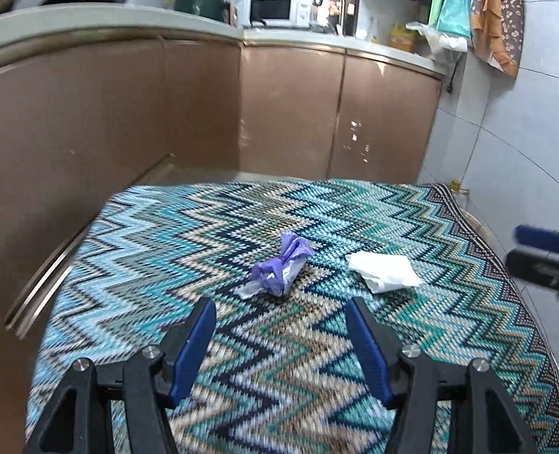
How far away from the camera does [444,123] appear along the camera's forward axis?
849mm

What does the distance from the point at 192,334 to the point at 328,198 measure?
31.6 centimetres

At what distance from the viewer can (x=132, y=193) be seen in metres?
0.352

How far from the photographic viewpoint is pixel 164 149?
22.67 inches

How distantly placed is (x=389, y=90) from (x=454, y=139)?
33.9 cm

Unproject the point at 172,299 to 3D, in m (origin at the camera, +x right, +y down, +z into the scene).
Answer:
(-0.100, 0.067, 0.217)

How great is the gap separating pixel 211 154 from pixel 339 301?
31.62 inches

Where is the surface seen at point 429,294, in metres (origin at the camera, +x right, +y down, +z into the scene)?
(0.166, 0.074, 0.241)

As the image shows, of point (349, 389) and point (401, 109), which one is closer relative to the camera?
point (349, 389)

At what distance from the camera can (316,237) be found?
305 mm

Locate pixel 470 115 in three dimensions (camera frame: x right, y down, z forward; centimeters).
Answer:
(75.3, -44.8, 73.2)

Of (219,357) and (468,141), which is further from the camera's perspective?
(468,141)

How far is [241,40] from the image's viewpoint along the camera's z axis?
2.837 ft

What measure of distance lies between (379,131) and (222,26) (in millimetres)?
786

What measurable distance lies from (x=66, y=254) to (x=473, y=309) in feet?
1.906

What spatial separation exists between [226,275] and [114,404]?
164mm

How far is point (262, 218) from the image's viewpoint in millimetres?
326

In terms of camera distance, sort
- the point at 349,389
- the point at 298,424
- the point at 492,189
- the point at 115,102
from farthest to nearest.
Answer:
the point at 492,189
the point at 115,102
the point at 349,389
the point at 298,424

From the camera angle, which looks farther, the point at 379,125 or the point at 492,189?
the point at 379,125

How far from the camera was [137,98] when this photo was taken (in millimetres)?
421

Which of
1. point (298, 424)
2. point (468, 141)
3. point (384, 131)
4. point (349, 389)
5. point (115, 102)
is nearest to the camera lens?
point (298, 424)

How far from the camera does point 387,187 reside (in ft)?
1.362

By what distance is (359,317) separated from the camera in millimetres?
98
